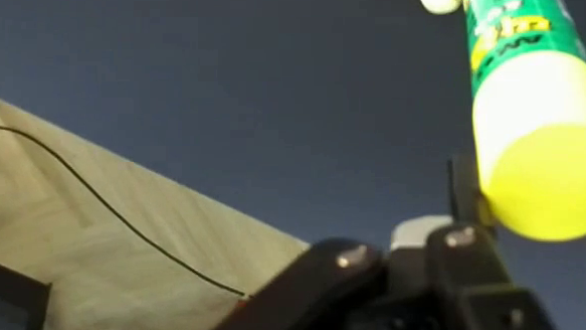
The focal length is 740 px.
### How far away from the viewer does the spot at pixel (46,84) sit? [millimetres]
about 543 millimetres

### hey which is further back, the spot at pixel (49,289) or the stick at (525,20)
the spot at pixel (49,289)

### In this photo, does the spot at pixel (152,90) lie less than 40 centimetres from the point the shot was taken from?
no

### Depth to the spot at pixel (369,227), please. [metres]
about 0.527 metres

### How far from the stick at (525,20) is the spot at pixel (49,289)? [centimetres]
about 185.0 centimetres

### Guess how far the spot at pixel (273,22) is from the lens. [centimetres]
about 46.3 centimetres

